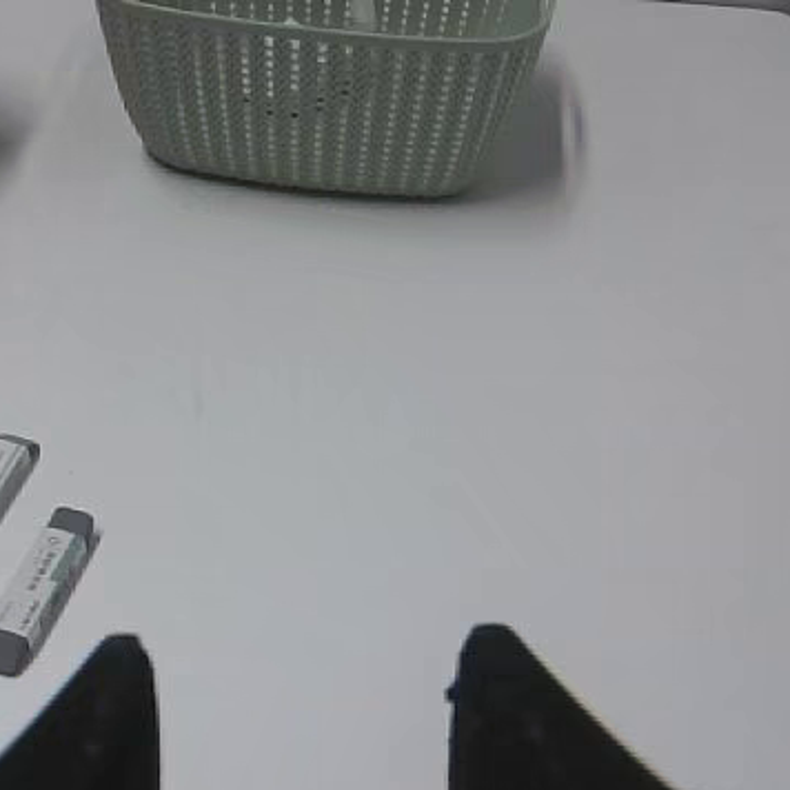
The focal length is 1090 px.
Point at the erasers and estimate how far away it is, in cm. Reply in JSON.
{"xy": [36, 589], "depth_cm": 36.4}
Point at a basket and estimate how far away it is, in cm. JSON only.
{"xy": [331, 76], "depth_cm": 45.1}
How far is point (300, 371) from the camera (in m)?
0.44
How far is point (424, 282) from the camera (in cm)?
47.7
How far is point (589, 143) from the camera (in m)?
0.54
